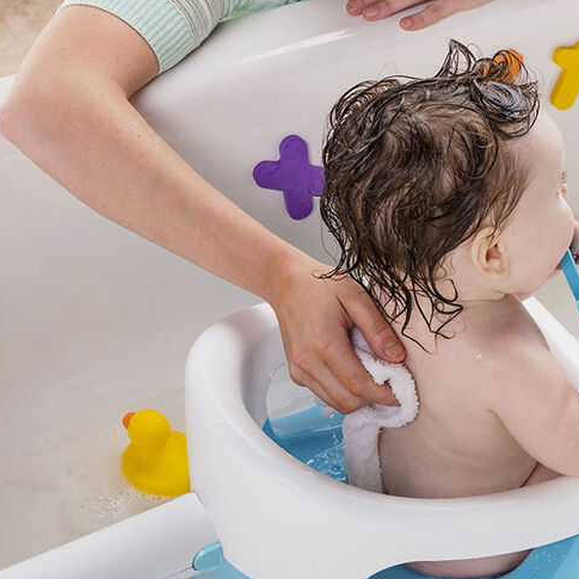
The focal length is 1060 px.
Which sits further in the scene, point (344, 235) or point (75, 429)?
point (75, 429)

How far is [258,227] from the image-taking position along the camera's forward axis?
3.31 feet

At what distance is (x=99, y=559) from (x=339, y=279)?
319 mm

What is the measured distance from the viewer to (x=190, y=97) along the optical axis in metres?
1.12

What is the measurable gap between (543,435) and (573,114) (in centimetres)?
63

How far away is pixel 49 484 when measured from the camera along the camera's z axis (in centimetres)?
121

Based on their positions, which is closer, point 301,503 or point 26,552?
point 301,503

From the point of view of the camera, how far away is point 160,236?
1.04 m

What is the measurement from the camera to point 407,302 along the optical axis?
2.68ft

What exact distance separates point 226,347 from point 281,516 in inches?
6.4

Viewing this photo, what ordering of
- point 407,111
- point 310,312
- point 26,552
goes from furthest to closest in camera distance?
point 26,552 > point 310,312 > point 407,111

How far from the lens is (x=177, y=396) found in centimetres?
131

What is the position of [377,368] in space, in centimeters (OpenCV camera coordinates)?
(7, 7, 87)

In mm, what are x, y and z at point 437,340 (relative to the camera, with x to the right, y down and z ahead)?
(118, 41, 841)

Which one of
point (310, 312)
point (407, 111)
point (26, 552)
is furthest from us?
point (26, 552)

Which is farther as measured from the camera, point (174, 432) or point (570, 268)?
point (174, 432)

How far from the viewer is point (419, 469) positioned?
3.02ft

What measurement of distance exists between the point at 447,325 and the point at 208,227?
281mm

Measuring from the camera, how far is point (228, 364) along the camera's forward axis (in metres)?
0.90

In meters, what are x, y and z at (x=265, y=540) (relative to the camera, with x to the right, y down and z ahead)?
(-0.02, 0.21, 0.87)

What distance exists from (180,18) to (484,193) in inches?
19.0

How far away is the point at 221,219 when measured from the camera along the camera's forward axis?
3.31 ft

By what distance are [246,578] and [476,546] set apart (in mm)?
243
